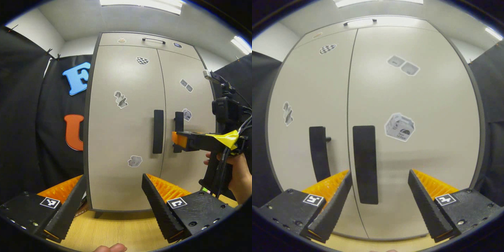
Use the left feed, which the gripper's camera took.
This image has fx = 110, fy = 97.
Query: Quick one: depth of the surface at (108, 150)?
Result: Close to 337 mm.
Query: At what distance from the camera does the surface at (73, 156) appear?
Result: Roughly 693 mm from the viewpoint.
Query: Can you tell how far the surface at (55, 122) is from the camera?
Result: Approximately 688 mm.
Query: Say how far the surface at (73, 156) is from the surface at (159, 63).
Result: Approximately 795 mm.
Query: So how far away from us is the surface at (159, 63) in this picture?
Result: 362 mm.
